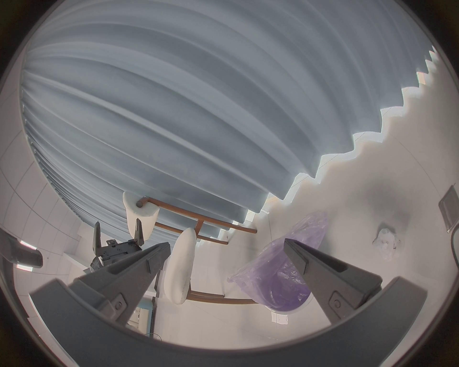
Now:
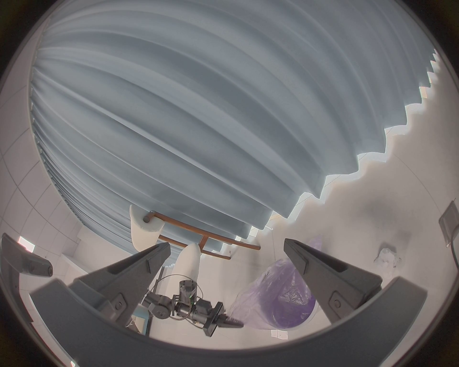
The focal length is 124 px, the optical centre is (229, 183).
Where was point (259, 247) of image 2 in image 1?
[255, 230]
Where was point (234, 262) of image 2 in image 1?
[232, 247]
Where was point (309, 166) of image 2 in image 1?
[304, 145]
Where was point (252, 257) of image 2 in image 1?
[249, 241]
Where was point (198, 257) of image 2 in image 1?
[194, 242]
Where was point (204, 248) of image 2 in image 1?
[201, 233]
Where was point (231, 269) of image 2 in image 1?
[229, 254]
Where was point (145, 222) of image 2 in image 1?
[138, 207]
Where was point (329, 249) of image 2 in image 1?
[327, 231]
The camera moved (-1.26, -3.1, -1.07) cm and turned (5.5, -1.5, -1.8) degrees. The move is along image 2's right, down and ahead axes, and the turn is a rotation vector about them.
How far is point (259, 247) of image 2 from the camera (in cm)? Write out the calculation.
In image 1: (255, 230)
Lens distortion: too large to triangulate
Depth by eye ≈ 74.3 cm
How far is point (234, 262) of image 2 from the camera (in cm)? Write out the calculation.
In image 1: (232, 247)
Lens distortion: too large to triangulate
Depth by eye ≈ 86.2 cm
